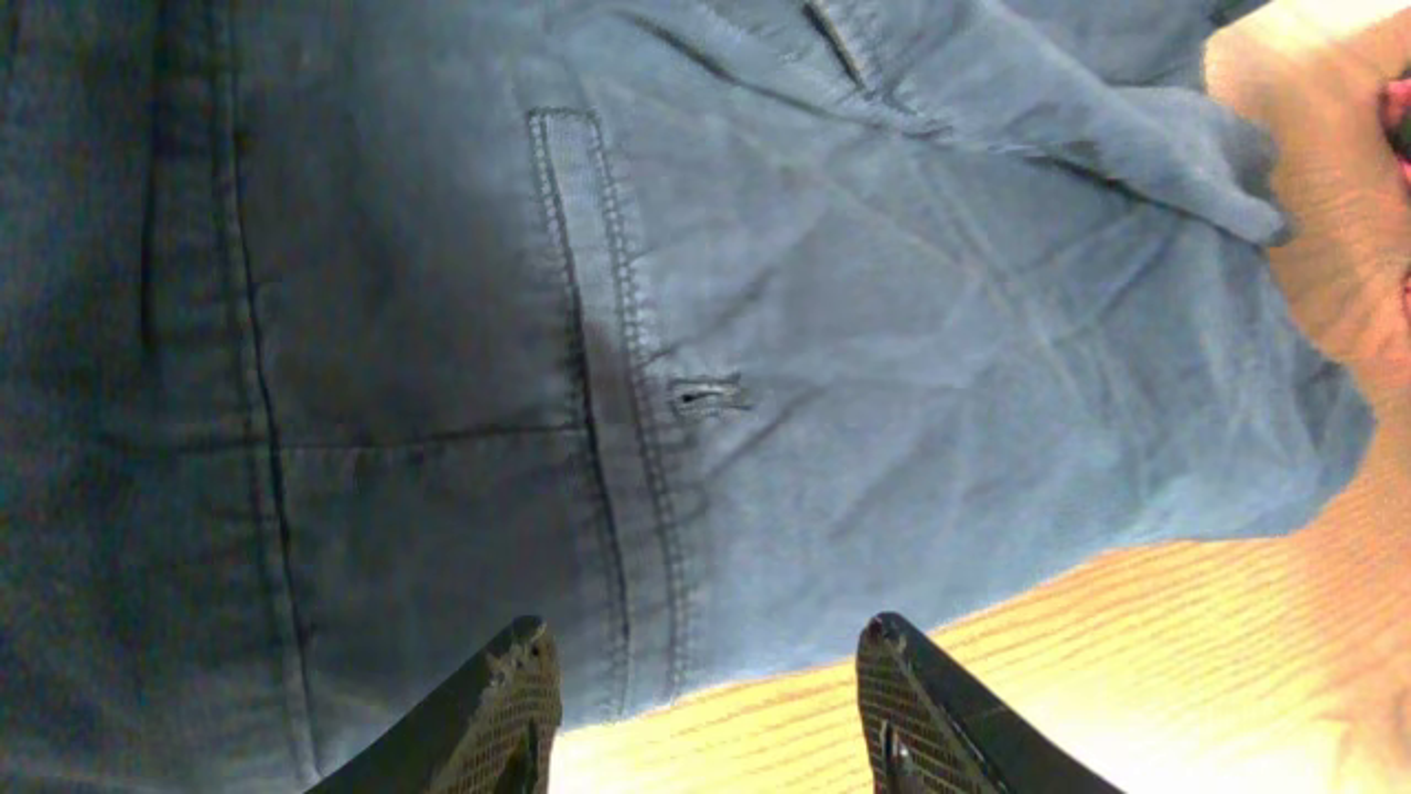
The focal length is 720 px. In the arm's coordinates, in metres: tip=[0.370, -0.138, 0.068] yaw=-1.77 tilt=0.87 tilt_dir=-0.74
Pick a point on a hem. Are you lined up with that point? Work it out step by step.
Hem: pixel (640, 550)
Going straight down, the gripper lands at: (589, 633)
Gap right in the picture ≈ 0.008 m
Gap up in the picture ≈ 0.015 m
Picture right, in the arm's axes = (cos(yaw), sin(yaw)) = (cos(-1.77), sin(-1.77)) = (-0.198, -0.980)
Picture up, in the arm's axes = (-sin(yaw), cos(yaw)) = (0.980, -0.198)
Move = gap right × picture right + gap up × picture up = 0.008 × (-0.198, -0.980) + 0.015 × (0.980, -0.198) = (0.013, -0.011) m
Goal = tip + move = (0.370, -0.138) + (0.013, -0.011) = (0.383, -0.149) m
Length of the move = √(0.013² + (-0.011)²) = 0.017 m
Lined up (within 0.02 m)? 0.017 < 0.02, so yes
